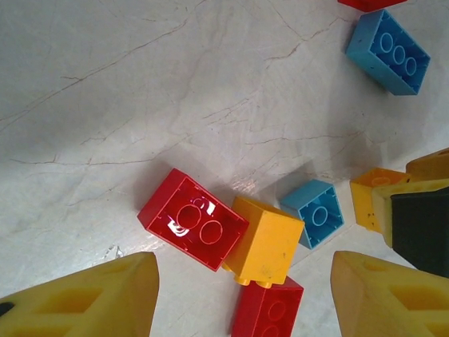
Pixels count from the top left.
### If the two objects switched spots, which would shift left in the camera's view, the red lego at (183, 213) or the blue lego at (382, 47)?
the blue lego

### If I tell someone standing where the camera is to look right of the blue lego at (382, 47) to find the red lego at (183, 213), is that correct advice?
no

